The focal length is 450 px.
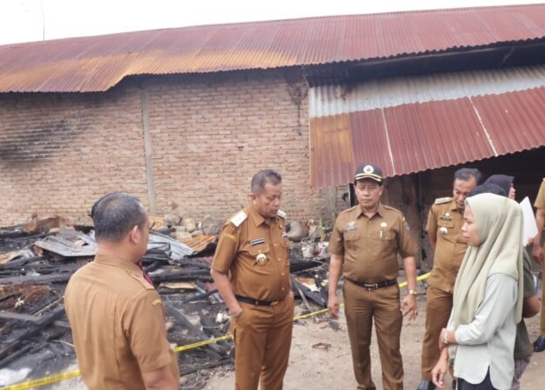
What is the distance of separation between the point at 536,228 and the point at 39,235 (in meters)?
9.69

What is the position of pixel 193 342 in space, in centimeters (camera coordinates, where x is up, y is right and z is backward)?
(-165, -89, -501)

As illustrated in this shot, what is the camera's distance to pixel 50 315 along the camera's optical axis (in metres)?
5.24

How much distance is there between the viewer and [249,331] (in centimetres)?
321

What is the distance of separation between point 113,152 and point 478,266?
9.48 meters

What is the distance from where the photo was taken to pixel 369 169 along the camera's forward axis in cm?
354

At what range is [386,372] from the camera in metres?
3.58

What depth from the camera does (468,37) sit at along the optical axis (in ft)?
25.3

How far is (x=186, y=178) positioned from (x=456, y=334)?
8399 mm

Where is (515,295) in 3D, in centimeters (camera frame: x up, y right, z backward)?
(-49, 119, -220)

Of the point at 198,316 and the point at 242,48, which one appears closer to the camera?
the point at 198,316

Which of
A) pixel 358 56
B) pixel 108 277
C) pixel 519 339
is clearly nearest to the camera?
pixel 108 277

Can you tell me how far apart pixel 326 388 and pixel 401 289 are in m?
2.66

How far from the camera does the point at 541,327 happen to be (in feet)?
15.1

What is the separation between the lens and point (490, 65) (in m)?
7.35

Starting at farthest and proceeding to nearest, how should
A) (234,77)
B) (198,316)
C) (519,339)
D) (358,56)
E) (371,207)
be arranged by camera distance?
(234,77) > (358,56) > (198,316) > (371,207) > (519,339)

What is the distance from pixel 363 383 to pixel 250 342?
116 centimetres

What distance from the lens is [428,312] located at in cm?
387

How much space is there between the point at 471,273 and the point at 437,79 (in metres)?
5.78

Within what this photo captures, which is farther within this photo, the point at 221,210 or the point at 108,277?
the point at 221,210

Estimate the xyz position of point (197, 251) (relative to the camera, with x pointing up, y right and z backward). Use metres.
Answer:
(-1.00, -1.33, -7.95)

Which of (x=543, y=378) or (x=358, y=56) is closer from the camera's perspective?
(x=543, y=378)

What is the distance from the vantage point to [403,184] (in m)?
6.96
